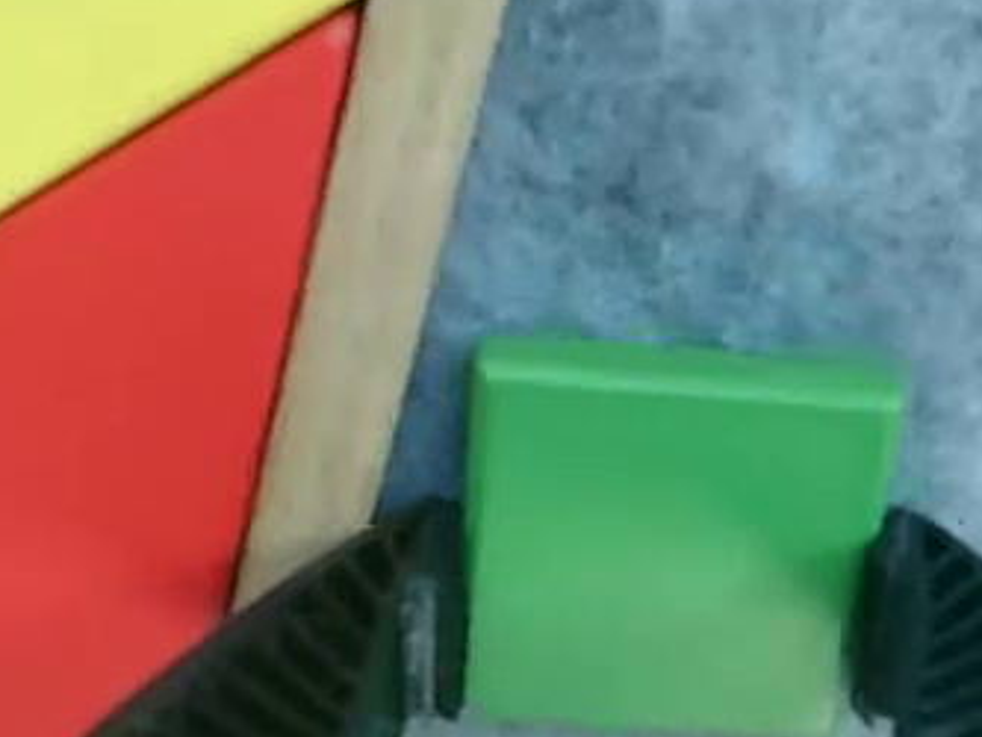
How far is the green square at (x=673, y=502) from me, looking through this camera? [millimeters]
Approx. 109 millimeters.
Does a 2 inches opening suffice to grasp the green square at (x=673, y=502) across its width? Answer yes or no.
Yes.
